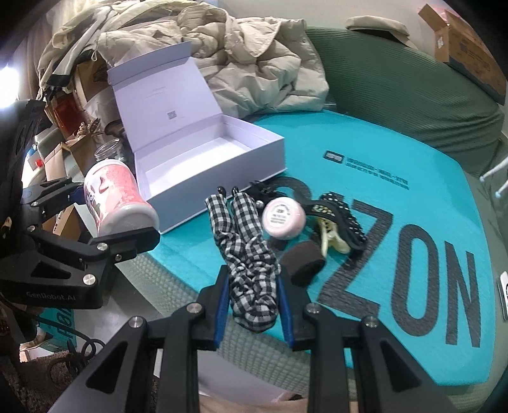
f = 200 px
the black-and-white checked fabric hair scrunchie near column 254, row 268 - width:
2.8 cm
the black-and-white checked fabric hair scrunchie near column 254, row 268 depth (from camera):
10.6 cm
